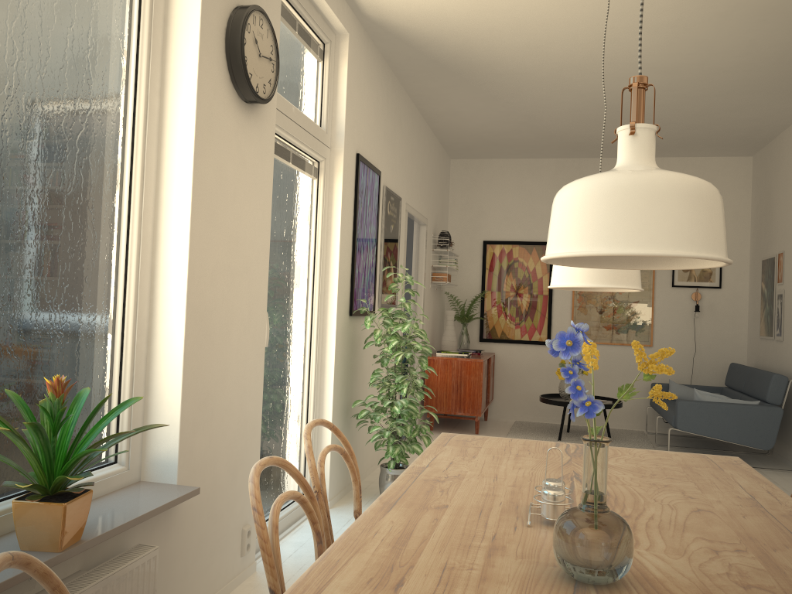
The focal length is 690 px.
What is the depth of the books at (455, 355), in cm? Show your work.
Opposite edges: (436, 354), (470, 356)
True size ≈ 33.3 cm
Apparent size = √((470 − 436)² + (356 − 354)²) = 34 px
Distance from the camera = focal length × true size / apparent size = 690 × 33.3 / 34 = 675.8 cm
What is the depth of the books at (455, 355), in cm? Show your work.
Opposite edges: (435, 354), (469, 355)
True size ≈ 32.7 cm
Apparent size = √((469 − 435)² + (355 − 354)²) = 34 px
Distance from the camera = focal length × true size / apparent size = 690 × 32.7 / 34 = 663.6 cm
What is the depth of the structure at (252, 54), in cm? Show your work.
Opposite edges: (248, 5), (257, 103)
True size ≈ 38.8 cm
Apparent size = √((257 − 248)² + (103 − 5)²) = 98 px
Distance from the camera = focal length × true size / apparent size = 690 × 38.8 / 98 = 273.2 cm
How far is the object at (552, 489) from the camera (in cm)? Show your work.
Opposite edges: (555, 446), (530, 526)
True size ≈ 16.4 cm
Apparent size = √((555 − 530)² + (526 − 446)²) = 84 px
Distance from the camera = focal length × true size / apparent size = 690 × 16.4 / 84 = 134.7 cm
